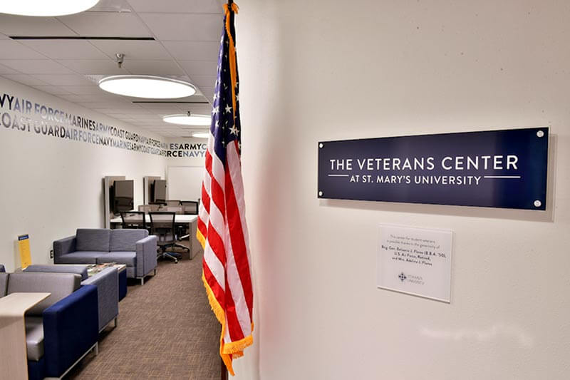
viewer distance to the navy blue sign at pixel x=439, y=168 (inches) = 60.8
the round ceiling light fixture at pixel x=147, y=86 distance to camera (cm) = 415.8
